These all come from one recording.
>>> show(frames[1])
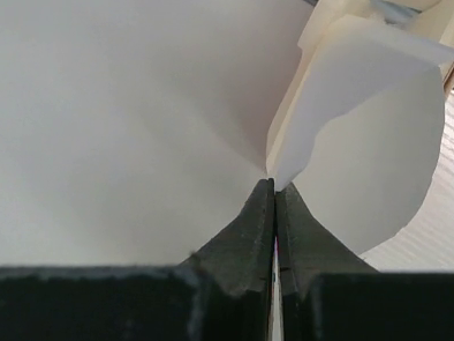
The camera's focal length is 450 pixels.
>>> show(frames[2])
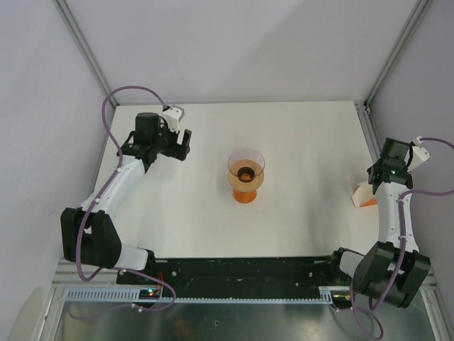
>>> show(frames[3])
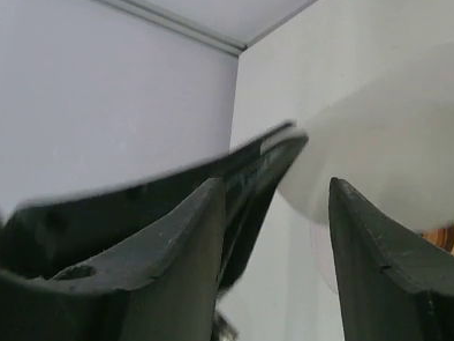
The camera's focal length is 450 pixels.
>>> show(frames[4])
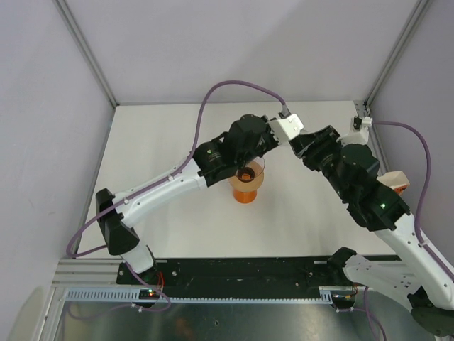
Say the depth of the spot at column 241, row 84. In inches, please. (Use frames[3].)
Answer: 39.5
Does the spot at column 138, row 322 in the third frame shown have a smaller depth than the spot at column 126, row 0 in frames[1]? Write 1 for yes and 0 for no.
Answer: 1
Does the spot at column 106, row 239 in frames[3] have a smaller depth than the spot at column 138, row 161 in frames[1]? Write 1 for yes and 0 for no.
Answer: 1
